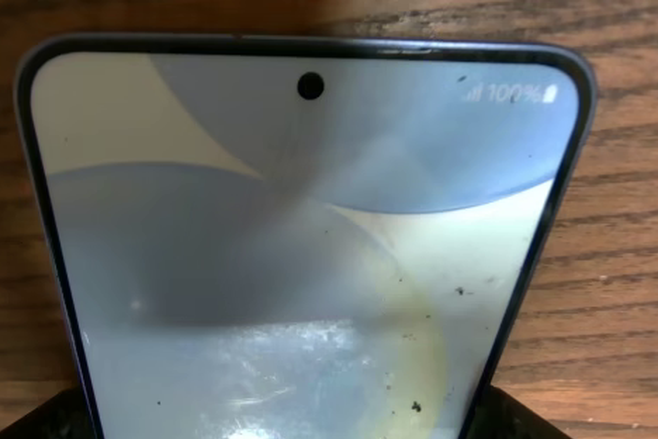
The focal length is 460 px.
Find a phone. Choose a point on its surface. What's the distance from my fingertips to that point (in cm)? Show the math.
Where the fingertips would meet: pixel (259, 415), depth: about 9.5 cm
Phone: pixel (298, 187), depth: about 7.1 cm
Ahead = object depth - fingertip depth = 7.1 - 9.5 = -2.4 cm
Right of the fingertips: about 0.6 cm
Down from the fingertips: about -4.4 cm
Straight-line distance = sqrt(ahead^2 + right^2 + down^2) = sqrt((-2.4)^2 + 0.6^2 + (-4.4)^2) = 5.0 cm
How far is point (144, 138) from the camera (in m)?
0.067
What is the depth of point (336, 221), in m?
0.074
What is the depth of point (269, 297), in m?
0.080
